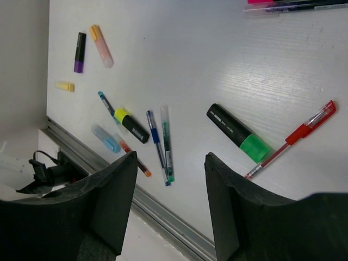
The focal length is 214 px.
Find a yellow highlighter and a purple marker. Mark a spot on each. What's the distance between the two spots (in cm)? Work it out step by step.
Yellow highlighter: pixel (130, 124), depth ≈ 44.6 cm
Purple marker: pixel (79, 52), depth ≈ 56.4 cm
Gap across the image ≈ 25.4 cm
Depth gap = 56.4 − 44.6 = 11.8 cm
Distance = √(gap across the image² + depth gap²) = √(25.4² + 11.8²) = 28.0 cm
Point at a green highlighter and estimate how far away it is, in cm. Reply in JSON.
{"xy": [238, 133], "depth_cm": 29.4}
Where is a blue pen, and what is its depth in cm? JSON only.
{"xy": [155, 143], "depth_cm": 41.2}
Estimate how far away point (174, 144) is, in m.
0.39
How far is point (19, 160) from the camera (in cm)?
52.3
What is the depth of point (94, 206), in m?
0.08
